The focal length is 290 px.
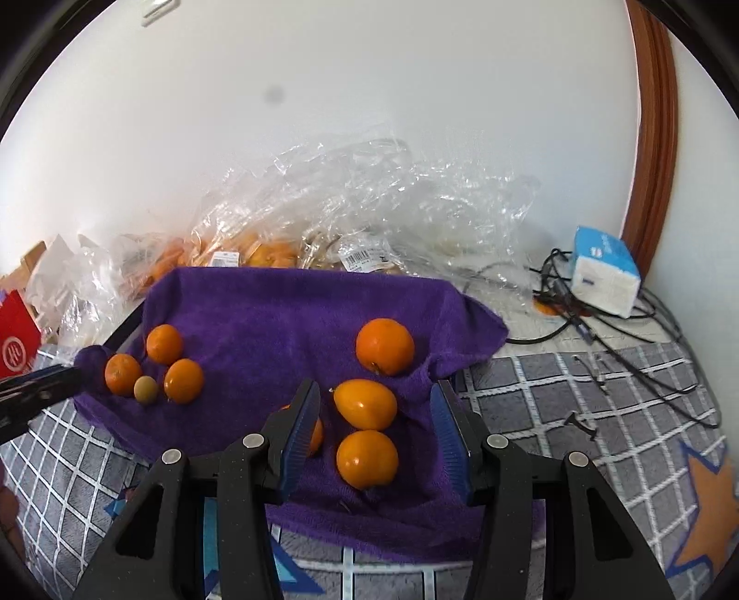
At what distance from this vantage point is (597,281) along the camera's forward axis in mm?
250

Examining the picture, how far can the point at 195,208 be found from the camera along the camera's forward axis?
1.245 ft

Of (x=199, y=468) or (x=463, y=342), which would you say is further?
(x=463, y=342)

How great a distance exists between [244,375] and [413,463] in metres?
0.14

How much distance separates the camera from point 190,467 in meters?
0.06

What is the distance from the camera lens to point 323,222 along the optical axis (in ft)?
1.08

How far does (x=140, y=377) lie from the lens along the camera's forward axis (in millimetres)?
185

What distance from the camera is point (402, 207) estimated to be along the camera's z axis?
30.1cm

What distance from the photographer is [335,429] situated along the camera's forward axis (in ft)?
0.56

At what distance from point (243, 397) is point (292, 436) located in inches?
5.42

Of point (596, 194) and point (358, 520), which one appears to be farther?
point (596, 194)

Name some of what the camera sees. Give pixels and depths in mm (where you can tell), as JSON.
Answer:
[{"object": "grey checked cloth", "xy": [600, 415], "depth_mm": 156}, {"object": "red box", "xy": [14, 341]}, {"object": "blue-white box", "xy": [605, 273], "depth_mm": 239}, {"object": "purple towel", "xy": [276, 314], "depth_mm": 264}, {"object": "small yellow-green fruit", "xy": [145, 390], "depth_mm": 169}]

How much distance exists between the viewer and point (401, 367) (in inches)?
7.49

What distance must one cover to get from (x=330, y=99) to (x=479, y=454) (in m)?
0.40

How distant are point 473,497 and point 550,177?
42.9 centimetres

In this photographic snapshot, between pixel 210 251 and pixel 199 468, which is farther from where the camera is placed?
pixel 210 251

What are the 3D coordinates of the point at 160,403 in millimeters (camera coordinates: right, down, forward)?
(-177, 74, 179)

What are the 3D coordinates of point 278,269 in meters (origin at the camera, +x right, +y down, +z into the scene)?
(-0.096, -0.044, 0.272)
